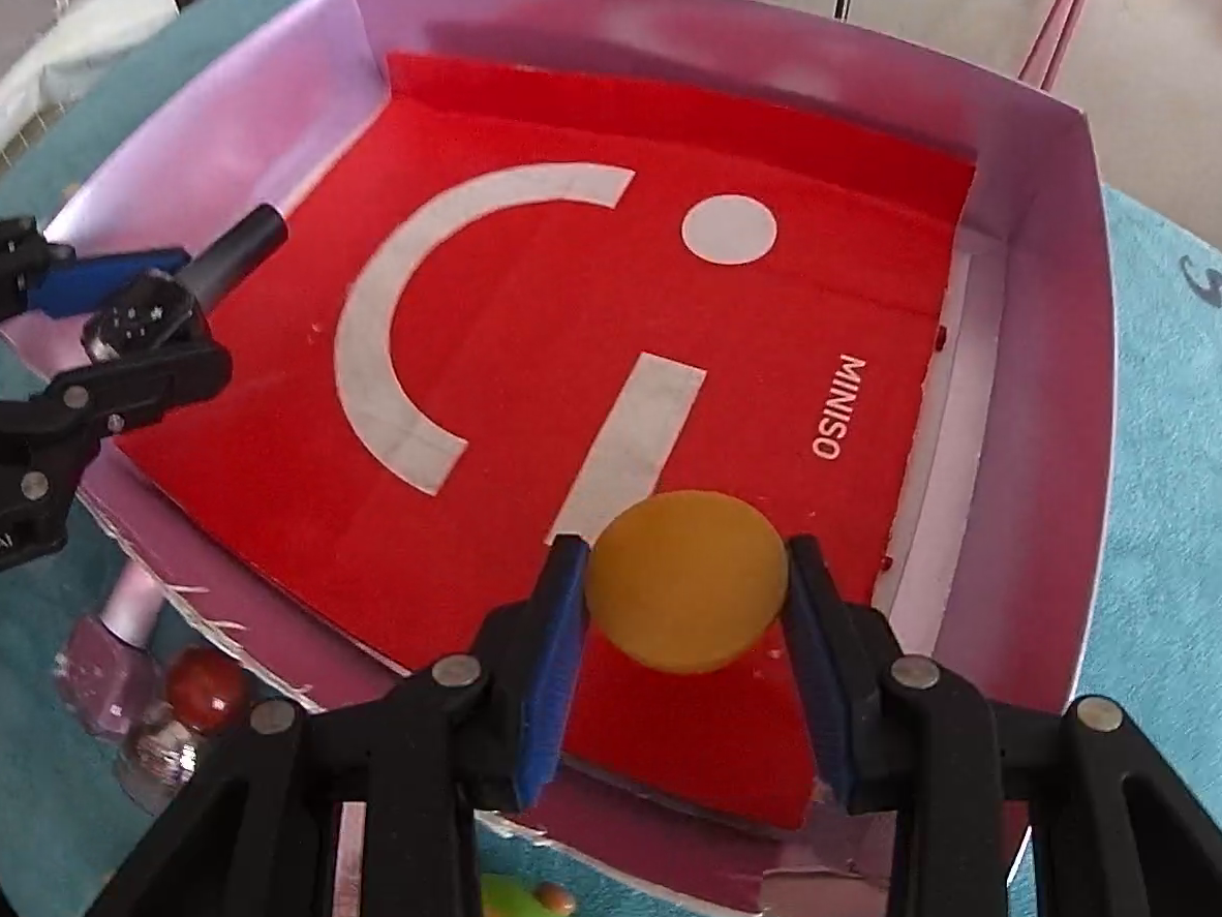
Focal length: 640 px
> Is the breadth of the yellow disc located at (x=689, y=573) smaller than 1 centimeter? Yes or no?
No
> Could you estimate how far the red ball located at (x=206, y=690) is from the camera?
Roughly 11.6 centimeters.
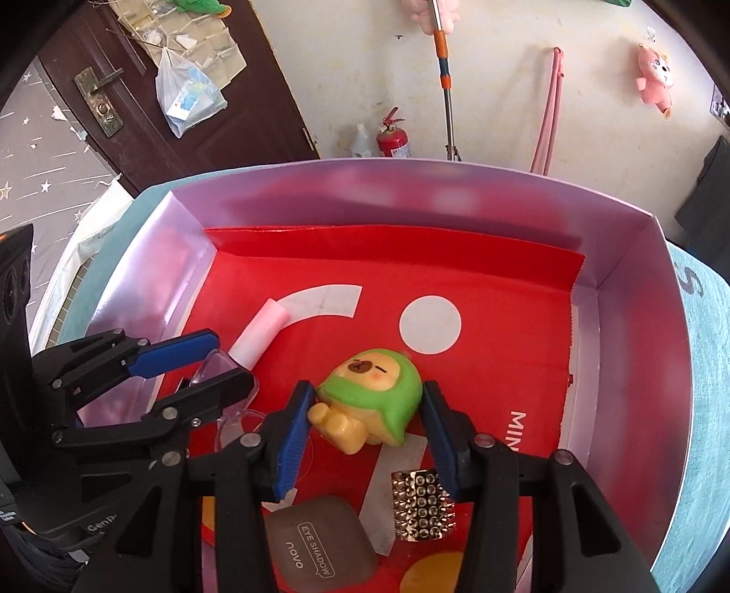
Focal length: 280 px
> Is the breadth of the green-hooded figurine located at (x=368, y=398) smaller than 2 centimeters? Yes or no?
No
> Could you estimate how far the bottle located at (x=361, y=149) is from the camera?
Roughly 105.5 centimeters.
